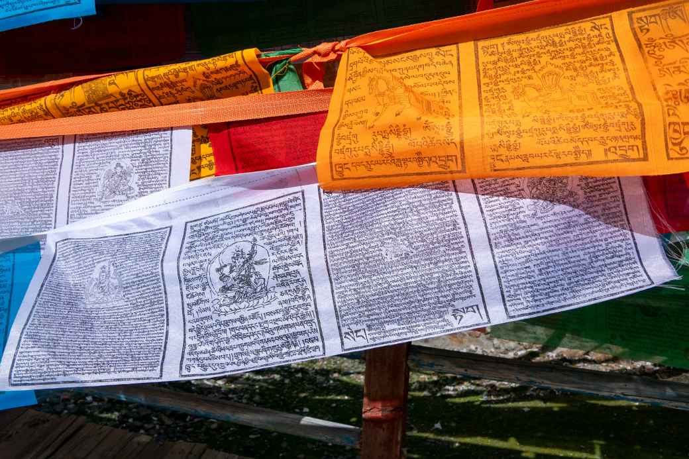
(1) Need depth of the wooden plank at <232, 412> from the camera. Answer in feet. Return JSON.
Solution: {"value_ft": 6.7}
